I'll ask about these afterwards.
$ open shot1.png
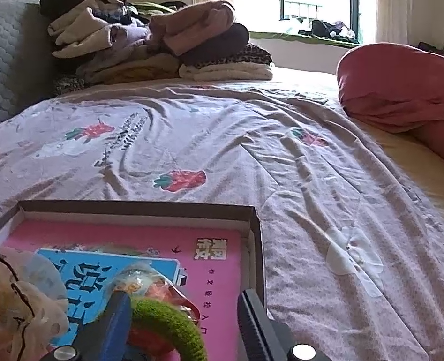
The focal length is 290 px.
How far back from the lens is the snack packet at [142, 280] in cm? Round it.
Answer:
18 cm
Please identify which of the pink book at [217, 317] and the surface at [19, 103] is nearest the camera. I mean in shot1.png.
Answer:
The pink book at [217, 317]
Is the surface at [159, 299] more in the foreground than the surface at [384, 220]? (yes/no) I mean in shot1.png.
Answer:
Yes
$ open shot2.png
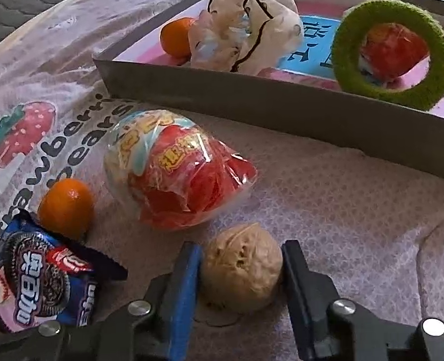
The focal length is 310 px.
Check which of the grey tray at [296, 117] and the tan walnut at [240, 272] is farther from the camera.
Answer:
The grey tray
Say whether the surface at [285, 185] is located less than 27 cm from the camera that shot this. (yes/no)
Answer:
Yes
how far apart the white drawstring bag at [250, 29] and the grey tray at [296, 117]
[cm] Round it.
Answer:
9 cm
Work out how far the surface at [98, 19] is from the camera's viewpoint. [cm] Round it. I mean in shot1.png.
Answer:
107 cm
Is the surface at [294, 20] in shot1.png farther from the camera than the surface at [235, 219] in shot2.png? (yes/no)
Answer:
Yes
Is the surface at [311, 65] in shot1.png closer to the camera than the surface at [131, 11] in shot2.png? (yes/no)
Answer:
No
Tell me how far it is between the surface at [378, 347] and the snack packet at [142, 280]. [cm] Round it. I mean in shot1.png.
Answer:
18 cm
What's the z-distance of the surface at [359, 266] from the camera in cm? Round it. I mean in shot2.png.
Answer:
12 cm
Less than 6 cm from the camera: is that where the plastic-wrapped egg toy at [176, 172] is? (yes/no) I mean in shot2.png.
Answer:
No
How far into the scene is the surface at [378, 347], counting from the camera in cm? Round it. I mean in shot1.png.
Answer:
17 cm
